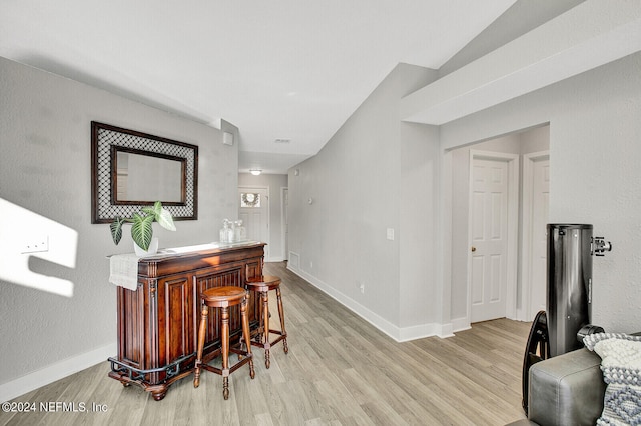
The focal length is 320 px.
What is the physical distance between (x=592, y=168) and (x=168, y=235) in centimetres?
364

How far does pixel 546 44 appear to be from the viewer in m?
1.87

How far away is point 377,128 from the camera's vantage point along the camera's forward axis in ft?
12.1

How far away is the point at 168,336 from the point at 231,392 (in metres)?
0.61

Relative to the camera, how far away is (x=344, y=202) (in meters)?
4.55

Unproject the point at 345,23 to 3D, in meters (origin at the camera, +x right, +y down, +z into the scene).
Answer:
(0.20, -1.58, 2.63)

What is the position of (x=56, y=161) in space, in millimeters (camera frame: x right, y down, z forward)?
(-2040, -399, 2436)

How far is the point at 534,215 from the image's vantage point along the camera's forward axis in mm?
3777

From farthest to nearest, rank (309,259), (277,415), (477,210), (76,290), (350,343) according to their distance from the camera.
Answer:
(309,259) > (477,210) > (350,343) > (76,290) > (277,415)

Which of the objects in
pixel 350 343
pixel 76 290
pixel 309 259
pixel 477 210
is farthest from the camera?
pixel 309 259

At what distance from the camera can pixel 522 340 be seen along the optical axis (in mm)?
3266

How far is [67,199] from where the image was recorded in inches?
98.3

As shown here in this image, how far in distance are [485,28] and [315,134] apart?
2536 mm

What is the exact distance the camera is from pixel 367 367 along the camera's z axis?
269cm

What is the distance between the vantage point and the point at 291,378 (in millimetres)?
2498

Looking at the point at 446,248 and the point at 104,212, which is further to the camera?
the point at 446,248

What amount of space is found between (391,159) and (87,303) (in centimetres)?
313

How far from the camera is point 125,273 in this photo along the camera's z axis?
223 centimetres

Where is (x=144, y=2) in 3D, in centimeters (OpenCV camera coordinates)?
(-119, -143, 214)

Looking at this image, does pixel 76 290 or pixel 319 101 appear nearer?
pixel 76 290

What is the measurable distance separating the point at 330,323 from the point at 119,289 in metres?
2.26

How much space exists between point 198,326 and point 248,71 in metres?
2.39

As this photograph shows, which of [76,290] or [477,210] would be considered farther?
[477,210]
